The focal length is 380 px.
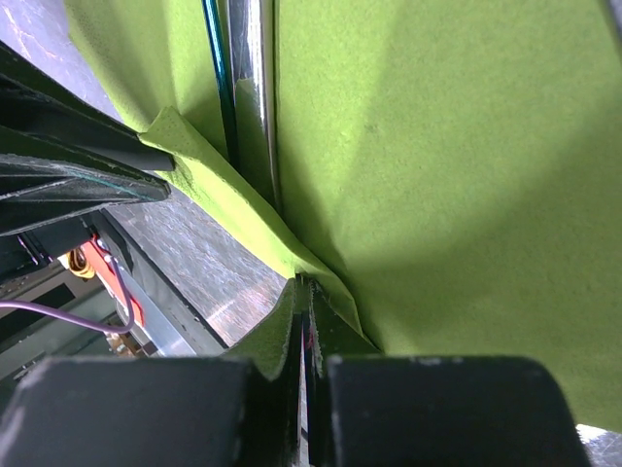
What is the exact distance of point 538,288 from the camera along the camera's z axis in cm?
7.9

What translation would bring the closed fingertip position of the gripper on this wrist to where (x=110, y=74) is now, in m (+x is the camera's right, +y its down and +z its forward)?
(-0.094, -0.098, 0.033)

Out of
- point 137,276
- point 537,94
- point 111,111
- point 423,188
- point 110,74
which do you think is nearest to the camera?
point 537,94

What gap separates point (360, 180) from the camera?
99mm

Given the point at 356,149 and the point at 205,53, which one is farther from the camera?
the point at 205,53

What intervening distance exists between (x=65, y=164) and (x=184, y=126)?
0.050 meters

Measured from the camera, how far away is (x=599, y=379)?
0.263 ft

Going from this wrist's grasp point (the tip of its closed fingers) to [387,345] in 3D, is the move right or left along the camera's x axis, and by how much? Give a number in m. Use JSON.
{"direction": "right", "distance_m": 0.029}

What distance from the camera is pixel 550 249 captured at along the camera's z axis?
7.3 centimetres

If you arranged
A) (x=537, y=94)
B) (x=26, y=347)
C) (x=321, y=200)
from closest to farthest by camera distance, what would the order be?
(x=537, y=94), (x=321, y=200), (x=26, y=347)

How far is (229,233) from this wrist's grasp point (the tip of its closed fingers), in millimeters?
57

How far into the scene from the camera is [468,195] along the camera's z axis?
0.079 meters

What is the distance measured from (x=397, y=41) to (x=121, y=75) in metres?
0.148

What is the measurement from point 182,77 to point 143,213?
183mm

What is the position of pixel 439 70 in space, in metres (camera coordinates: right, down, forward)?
(0.024, -0.030, 0.070)

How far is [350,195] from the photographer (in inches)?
4.13

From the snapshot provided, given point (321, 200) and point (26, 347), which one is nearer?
point (321, 200)

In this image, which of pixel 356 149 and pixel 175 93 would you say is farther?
pixel 175 93

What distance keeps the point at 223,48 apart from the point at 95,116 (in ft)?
0.273

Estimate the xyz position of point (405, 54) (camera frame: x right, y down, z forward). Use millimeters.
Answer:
(19, -35, 73)

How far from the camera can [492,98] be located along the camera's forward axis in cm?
6.6

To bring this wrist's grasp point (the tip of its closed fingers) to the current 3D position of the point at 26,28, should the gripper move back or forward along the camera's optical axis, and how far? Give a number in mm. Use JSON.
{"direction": "forward", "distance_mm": 105}

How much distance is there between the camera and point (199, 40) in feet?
0.377

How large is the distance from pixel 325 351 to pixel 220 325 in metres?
0.246

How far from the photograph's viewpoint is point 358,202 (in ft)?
0.342

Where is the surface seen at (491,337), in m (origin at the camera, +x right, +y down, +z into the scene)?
(0.046, 0.026, 0.095)

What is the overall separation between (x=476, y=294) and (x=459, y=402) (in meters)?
0.065
